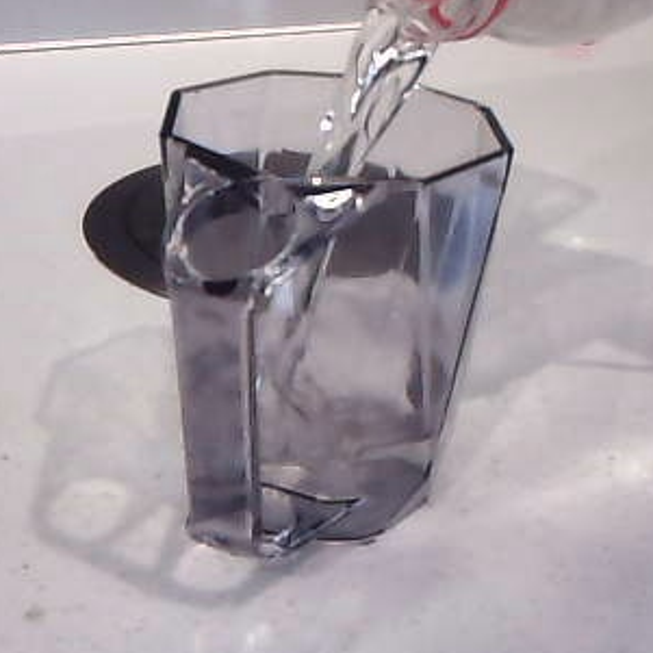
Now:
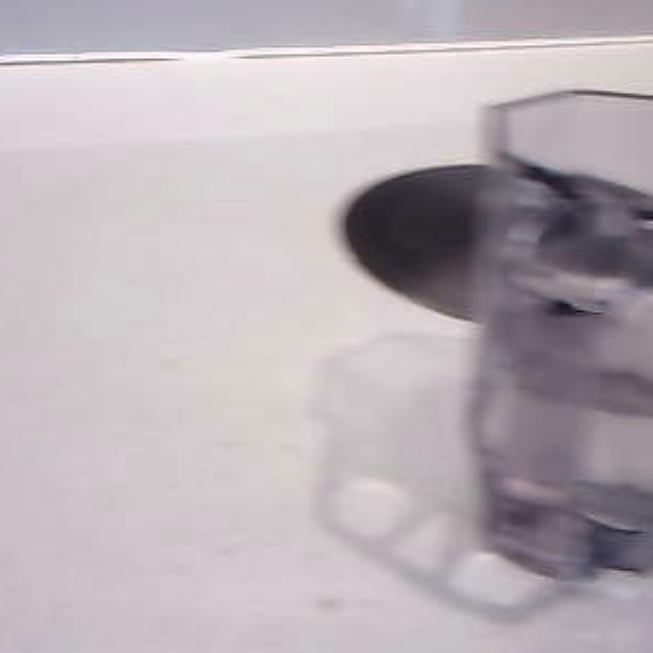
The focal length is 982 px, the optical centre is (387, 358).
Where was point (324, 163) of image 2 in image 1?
[72, 159]
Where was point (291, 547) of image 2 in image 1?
out of view
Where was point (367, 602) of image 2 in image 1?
[78, 606]
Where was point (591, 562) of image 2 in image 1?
[304, 538]
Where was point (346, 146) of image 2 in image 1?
[96, 140]
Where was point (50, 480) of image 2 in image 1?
out of view
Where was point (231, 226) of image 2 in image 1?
out of view
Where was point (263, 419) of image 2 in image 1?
out of view
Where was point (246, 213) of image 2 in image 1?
out of view
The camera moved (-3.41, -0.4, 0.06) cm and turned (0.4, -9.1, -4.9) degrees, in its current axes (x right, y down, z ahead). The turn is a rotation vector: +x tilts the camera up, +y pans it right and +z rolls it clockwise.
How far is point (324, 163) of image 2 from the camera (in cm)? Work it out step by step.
In image 1: (72, 159)
Lens distortion: small
With the camera's turn undone = (72, 159) rotated by (-0.4, 9.1, 4.9) degrees = (254, 154)
Disparity in x = 254 - 324 = -70 px
Pixels from centre = 254 - 387 = -133 px
Depth = (focal length · move right - pixels from centre · move ahead) / disparity = (982 · (-3.41) - (-133) · 0.06) / (-70) = (-3348.62 - (-7.98)) / (-70) = -3340.64 / (-70) = 47.7 cm
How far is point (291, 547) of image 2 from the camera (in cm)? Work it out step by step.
In image 1: out of view, so can't triangulate
Depth by eye ≈ 24.9 cm
